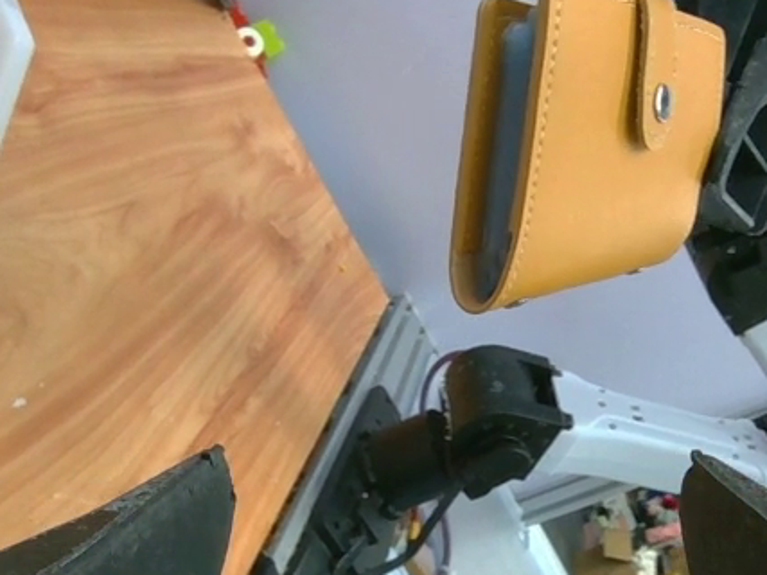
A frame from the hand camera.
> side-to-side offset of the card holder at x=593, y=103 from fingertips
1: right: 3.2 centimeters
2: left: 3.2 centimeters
1: right: 3.2 centimeters
